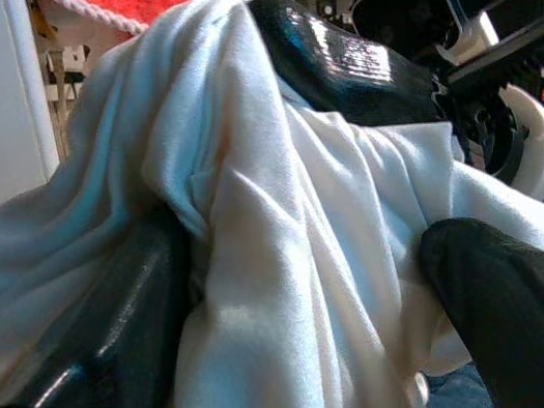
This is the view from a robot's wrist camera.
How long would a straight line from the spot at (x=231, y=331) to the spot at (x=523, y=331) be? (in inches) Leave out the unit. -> 1.8
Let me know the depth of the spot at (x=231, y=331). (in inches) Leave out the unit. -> 2.6
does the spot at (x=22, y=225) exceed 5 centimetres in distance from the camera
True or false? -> true
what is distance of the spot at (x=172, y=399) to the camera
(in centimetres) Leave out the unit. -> 7.2
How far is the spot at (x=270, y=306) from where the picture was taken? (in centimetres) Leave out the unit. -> 6.7
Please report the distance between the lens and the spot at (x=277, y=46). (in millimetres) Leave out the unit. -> 96
